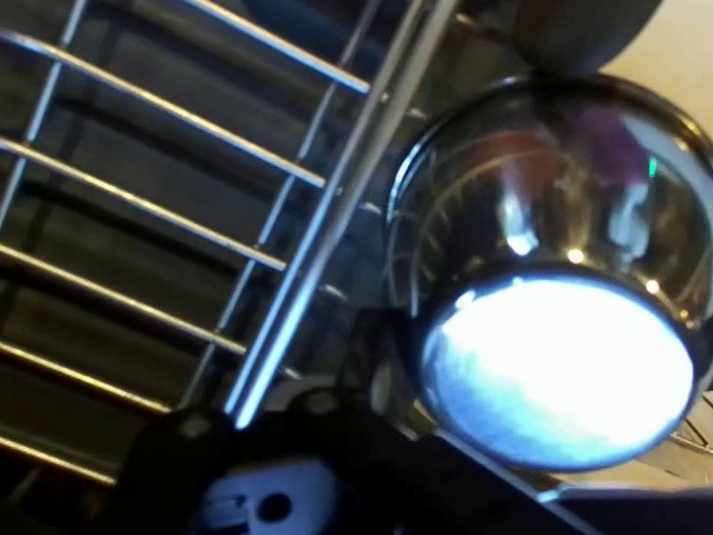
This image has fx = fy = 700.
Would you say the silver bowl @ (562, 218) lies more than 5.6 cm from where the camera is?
Yes
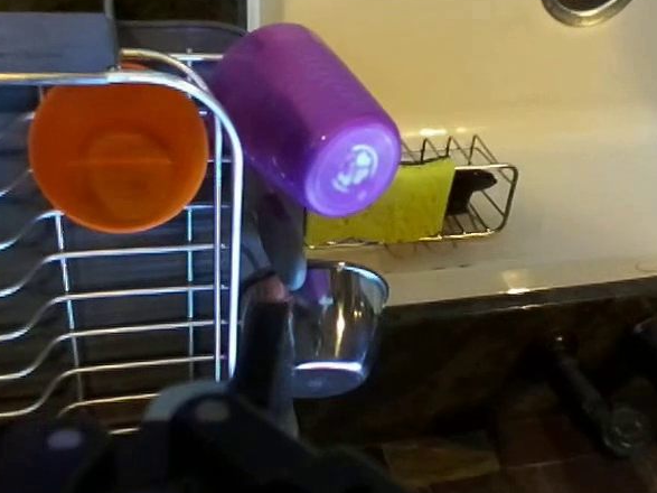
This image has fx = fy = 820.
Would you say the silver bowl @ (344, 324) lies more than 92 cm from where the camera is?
No
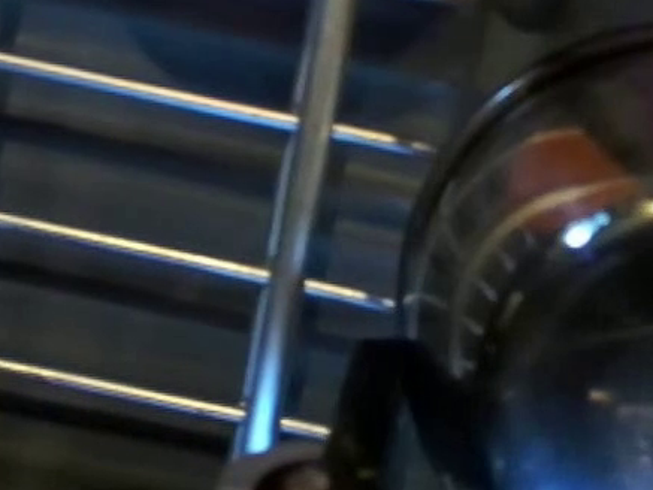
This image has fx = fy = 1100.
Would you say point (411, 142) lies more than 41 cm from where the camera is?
No
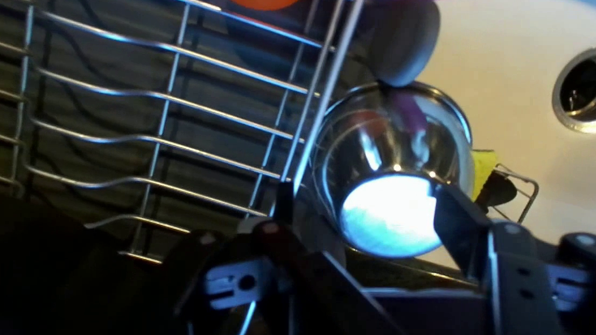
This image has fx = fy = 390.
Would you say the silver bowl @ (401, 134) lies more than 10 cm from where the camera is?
Yes
